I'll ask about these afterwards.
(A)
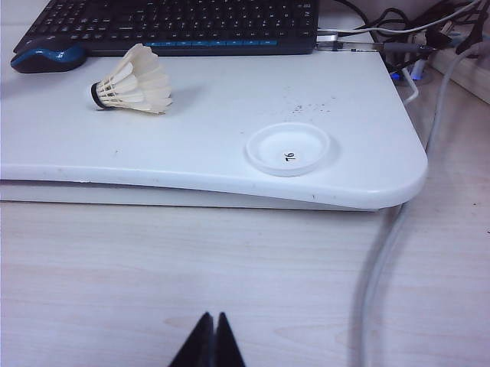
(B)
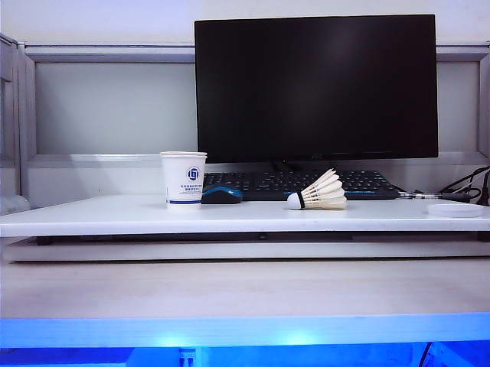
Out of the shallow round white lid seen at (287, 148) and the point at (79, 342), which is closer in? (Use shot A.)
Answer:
The point at (79, 342) is closer.
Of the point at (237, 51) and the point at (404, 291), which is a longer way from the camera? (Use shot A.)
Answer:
The point at (237, 51), it's more distant.
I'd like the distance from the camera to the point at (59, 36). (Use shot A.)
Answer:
About 0.510 meters from the camera.
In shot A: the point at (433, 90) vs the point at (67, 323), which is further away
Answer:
The point at (433, 90) is the more distant one.
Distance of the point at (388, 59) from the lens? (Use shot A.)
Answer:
I'd estimate 0.469 meters.
